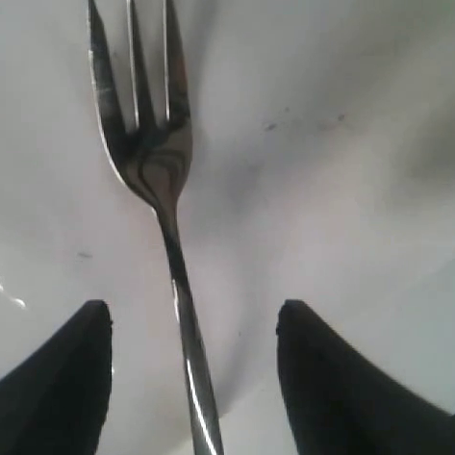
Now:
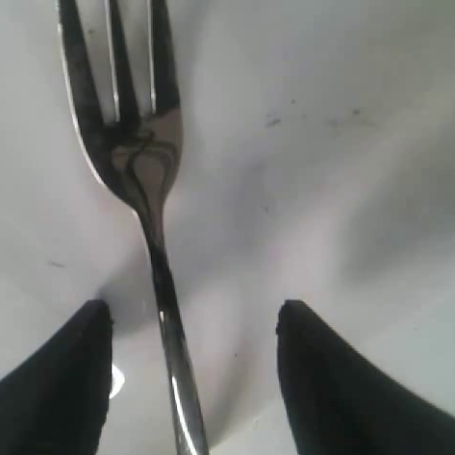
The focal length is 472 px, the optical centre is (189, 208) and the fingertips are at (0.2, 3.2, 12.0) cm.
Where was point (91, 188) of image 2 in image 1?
[113, 187]
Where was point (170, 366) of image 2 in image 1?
[185, 350]
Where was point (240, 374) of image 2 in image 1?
[244, 349]
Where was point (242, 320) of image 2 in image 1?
[246, 302]
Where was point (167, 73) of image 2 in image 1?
[180, 90]
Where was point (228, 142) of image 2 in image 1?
[231, 147]
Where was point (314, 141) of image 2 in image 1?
[305, 144]
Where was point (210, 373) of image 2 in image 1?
[218, 349]
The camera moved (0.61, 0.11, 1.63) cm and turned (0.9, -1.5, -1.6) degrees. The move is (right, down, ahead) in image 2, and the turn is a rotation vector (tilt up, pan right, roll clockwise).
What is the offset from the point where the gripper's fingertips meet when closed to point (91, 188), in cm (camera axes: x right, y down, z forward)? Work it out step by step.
In image 1: (113, 187)
Lens distortion: small
Corrected for the turn = (113, 187) rotated by (-0.9, 1.5, 1.6) degrees = (126, 193)
Disparity in x = 126 - 91 = 35 px
Pixels from centre = 126 - 189 = -63 px
Depth = (focal length · move right - pixels from centre · move ahead) / disparity = (472 · 0.61 - (-63) · 1.63) / 35 = (287.92 - (-102.69)) / 35 = 390.61 / 35 = 11.2 cm
Right of the camera = (x - centre x) · depth / focal length = (91 - 189) · 11.2 / 472 = -2.3 cm
Down from the camera = (y - centre y) · depth / focal length = (188 - 208) · 11.2 / 472 = -0.5 cm
From the fingertips = (right, down, depth) - fingertips = (-2.3, -0.5, 11.2) - (0.2, 3.2, 12.0) = (-2.5, -3.7, -0.8) cm
Between the fingers? no
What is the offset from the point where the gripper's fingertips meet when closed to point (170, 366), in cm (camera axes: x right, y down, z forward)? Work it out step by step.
In image 1: (185, 350)
Lens distortion: small
Corrected for the turn = (185, 350) rotated by (-0.9, 1.5, 1.6) degrees = (193, 358)
Disparity in x = 193 - 170 = 23 px
Pixels from centre = 193 - 189 = 4 px
Depth = (focal length · move right - pixels from centre · move ahead) / disparity = (472 · 0.61 - 4 · 1.63) / 23 = (287.92 - 6.52) / 23 = 281.4 / 23 = 12.2 cm
Right of the camera = (x - centre x) · depth / focal length = (170 - 189) · 12.2 / 472 = -0.5 cm
Down from the camera = (y - centre y) · depth / focal length = (366 - 208) · 12.2 / 472 = 4.1 cm
From the fingertips = (right, down, depth) - fingertips = (-0.5, 4.1, 12.2) - (0.2, 3.2, 12.0) = (-0.7, 0.9, 0.2) cm
Between the fingers? yes
